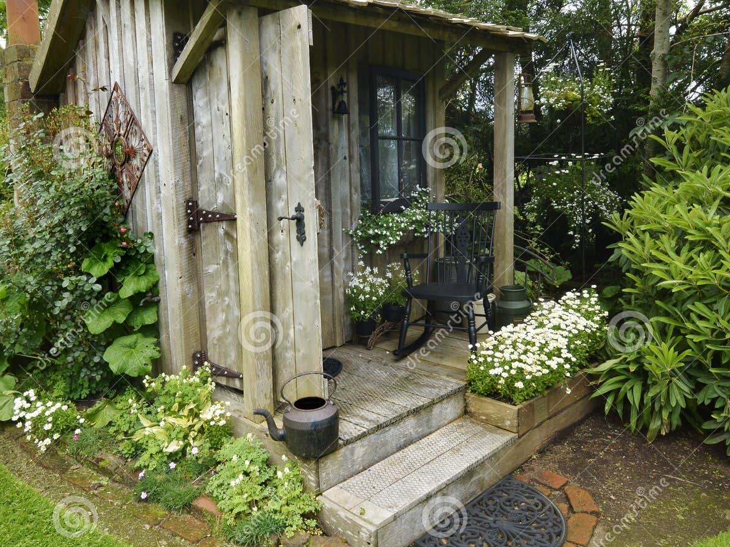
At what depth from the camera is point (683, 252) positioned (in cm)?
328

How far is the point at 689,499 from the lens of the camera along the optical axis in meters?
2.94

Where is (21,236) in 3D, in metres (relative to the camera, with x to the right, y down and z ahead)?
(-2.26, -0.25, 3.53)

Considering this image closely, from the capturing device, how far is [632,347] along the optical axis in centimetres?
355

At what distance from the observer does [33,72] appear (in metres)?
4.25

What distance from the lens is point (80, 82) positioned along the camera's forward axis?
4.12 meters

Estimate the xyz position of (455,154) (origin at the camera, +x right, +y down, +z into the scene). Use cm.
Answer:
(93, -122, 556)

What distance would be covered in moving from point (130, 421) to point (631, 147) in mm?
5079

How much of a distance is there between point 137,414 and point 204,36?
221 centimetres

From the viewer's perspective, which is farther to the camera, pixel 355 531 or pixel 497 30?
pixel 497 30

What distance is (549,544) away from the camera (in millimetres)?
2525

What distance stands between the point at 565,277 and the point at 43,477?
4.67 meters

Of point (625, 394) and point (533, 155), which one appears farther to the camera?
point (533, 155)

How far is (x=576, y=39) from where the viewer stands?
6001mm

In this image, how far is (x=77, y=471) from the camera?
10.00 ft

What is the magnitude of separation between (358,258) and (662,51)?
3364 millimetres

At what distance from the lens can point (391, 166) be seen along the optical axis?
4.63m

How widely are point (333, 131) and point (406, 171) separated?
0.95 m

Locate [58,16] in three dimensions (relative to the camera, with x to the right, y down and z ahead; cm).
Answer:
(-214, -180, 368)

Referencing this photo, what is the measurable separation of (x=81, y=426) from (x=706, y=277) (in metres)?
3.75

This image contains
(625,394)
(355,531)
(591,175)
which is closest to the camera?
(355,531)

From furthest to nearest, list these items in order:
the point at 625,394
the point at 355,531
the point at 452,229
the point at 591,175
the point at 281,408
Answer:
the point at 591,175 → the point at 452,229 → the point at 625,394 → the point at 281,408 → the point at 355,531
